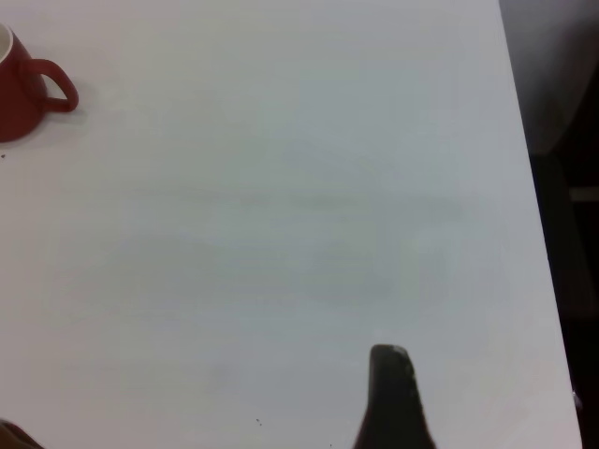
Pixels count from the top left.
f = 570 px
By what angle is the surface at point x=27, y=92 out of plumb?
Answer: 3°
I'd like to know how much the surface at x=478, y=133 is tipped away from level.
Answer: 0°
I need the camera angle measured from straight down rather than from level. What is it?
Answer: 29°
